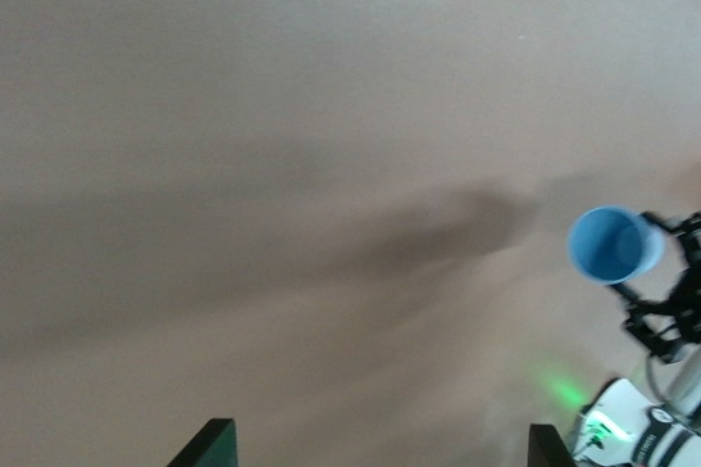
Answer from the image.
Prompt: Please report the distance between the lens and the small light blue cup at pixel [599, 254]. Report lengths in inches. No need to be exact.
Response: approx. 20 in

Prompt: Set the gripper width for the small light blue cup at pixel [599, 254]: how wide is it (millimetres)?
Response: approx. 83 mm

